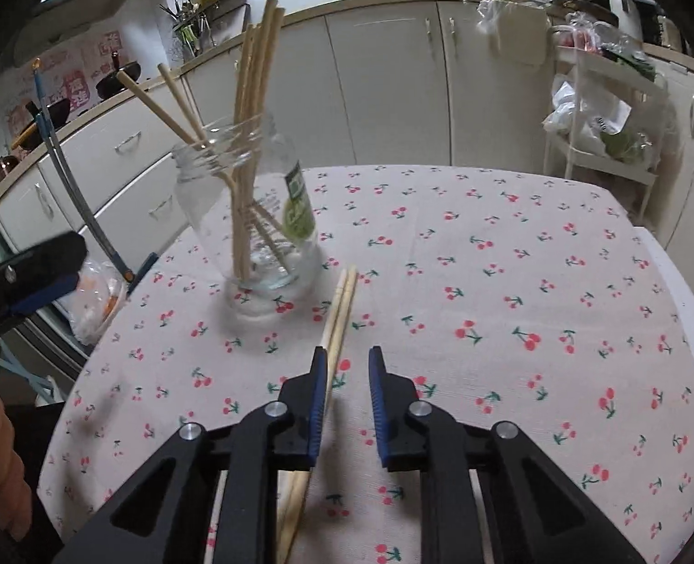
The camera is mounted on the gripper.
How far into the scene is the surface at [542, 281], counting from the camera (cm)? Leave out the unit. 15.9
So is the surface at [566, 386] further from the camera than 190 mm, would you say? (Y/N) N
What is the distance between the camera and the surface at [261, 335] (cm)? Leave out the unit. 17.5
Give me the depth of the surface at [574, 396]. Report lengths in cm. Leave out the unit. 10.3
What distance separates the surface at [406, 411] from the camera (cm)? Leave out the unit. 7.6
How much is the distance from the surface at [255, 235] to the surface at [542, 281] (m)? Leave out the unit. 0.190
